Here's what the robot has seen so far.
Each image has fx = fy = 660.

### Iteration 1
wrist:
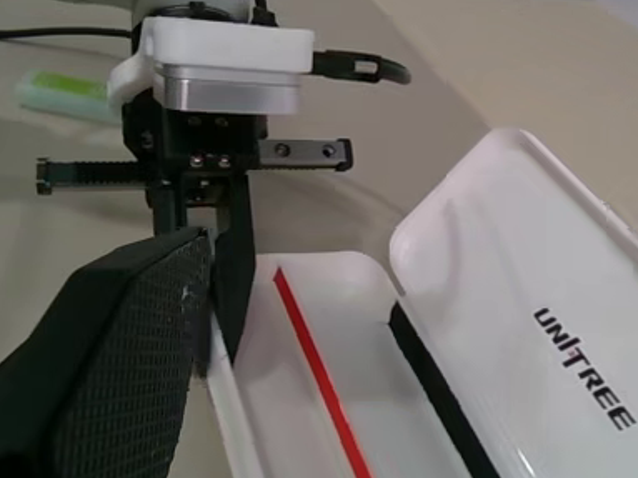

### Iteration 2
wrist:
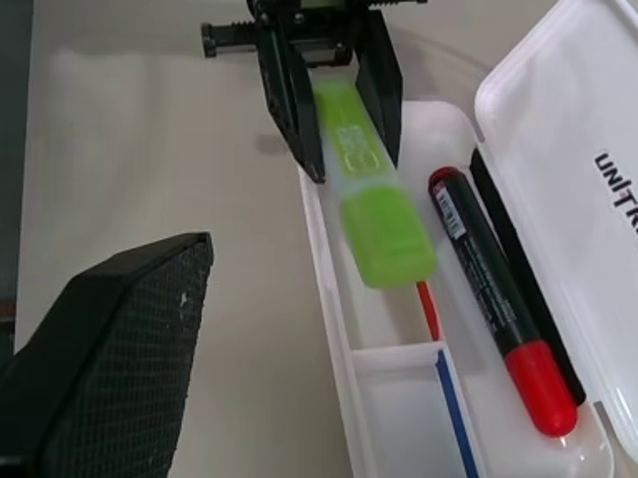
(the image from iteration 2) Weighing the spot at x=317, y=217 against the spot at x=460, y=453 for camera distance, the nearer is the spot at x=460, y=453.
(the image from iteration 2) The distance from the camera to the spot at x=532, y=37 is 304 mm.
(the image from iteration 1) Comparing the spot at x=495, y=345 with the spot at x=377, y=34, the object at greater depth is the spot at x=377, y=34.
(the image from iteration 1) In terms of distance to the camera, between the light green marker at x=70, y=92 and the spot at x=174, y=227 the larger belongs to the light green marker at x=70, y=92.
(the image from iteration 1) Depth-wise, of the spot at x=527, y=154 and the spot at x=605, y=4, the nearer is the spot at x=527, y=154.
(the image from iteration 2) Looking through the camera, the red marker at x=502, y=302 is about 262 mm away.
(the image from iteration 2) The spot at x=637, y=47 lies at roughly 258 mm from the camera.
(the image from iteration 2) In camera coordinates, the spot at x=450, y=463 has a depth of 236 mm.
